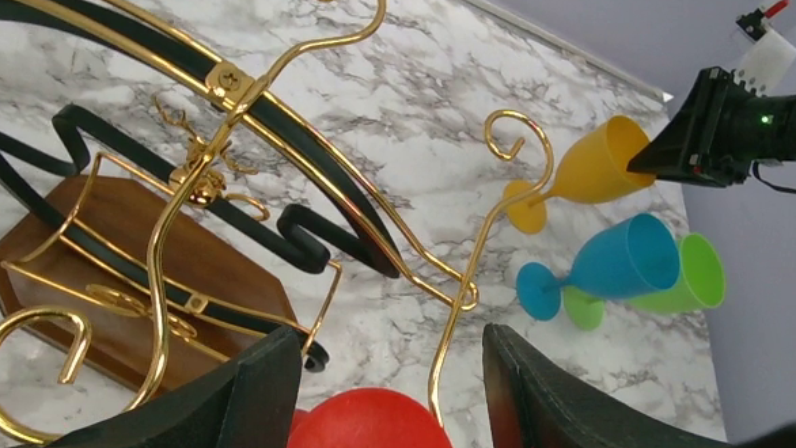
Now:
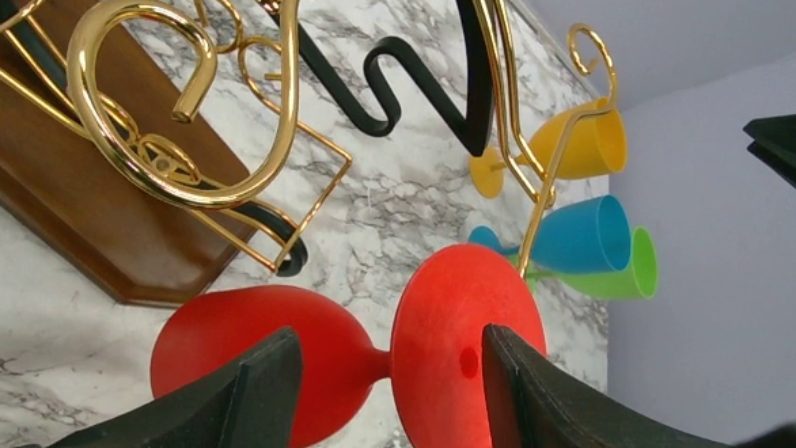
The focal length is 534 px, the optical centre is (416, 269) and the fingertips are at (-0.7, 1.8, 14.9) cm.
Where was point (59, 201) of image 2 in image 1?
[123, 351]
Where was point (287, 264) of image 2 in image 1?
[311, 362]
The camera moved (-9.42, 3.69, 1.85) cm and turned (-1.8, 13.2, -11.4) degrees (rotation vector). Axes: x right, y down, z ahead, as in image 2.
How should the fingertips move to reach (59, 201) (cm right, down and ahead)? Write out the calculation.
Same point in image 1: (123, 351)
Lens distortion: small
Corrected for the turn = (123, 351) rotated by (1.8, -13.2, 11.4) degrees = (-74, 264)
Disparity in x = -74 − 59 = -133 px
Pixels from centre = -74 − 416 = -490 px
Depth = (focal length × move right − pixels from centre × move ahead) ÷ disparity = (534 × (-9.42) − (-490) × 1.85) ÷ (-133) = (-5030.28 − (-906.5)) ÷ (-133) = -4123.78 ÷ (-133) = 31.0 cm
Right of the camera ≈ -21.0 cm
Down from the camera ≈ -4.0 cm
From the fingertips = (right, down, depth) − fingertips = (-21.0, -4.0, 31.0) − (-0.7, 1.8, 14.9) = (-20.3, -5.8, 16.1) cm
Would the fingertips close on that exact spot? no
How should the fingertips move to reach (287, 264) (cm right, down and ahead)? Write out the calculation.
Same point in image 1: (311, 362)
Lens distortion: small
Corrected for the turn = (311, 362) rotated by (1.8, -13.2, 11.4) degrees = (160, 314)
Disparity in x = 160 − 287 = -127 px
Pixels from centre = 160 − 416 = -256 px
Depth = (focal length × move right − pixels from centre × move ahead) ÷ disparity = (534 × (-9.42) − (-256) × 1.85) ÷ (-127) = (-5030.28 − (-473.6)) ÷ (-127) = -4556.68 ÷ (-127) = 35.9 cm
Right of the camera = (x − centre x) × depth ÷ focal length = (287 − 416) × 35.9 ÷ 534 = -8.7 cm
Down from the camera = (y − centre y) × depth ÷ focal length = (264 − 269) × 35.9 ÷ 534 = -0.3 cm
From the fingertips = (right, down, depth) − fingertips = (-8.7, -0.3, 35.9) − (-0.7, 1.8, 14.9) = (-8.0, -2.1, 21.0) cm
Would the fingertips close on that exact spot? no
